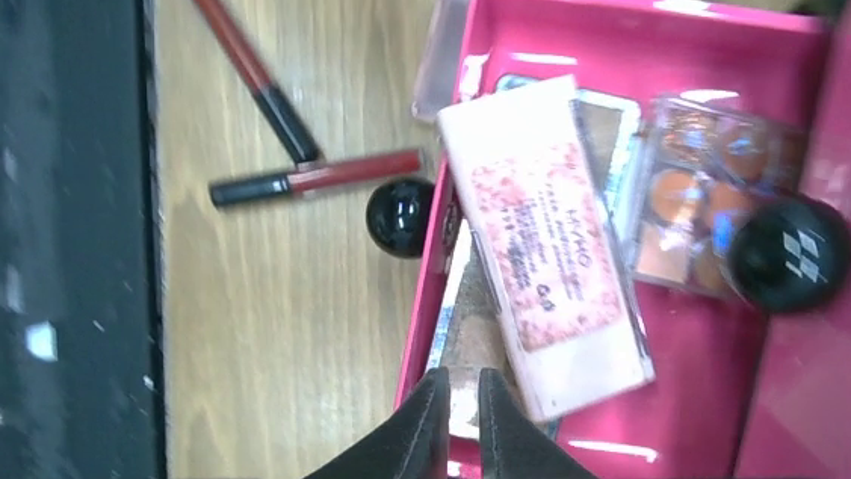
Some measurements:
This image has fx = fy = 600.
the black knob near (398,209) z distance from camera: 20.8 cm
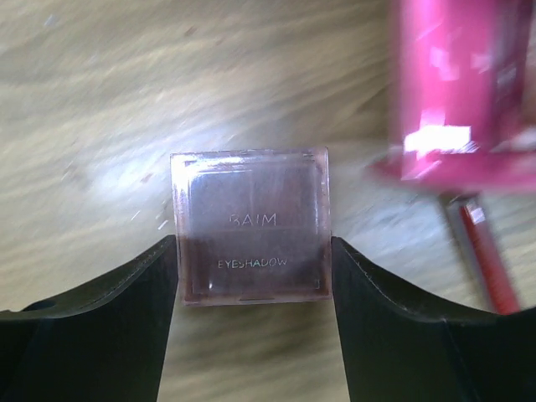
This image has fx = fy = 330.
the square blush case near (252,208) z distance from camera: 14.0 cm
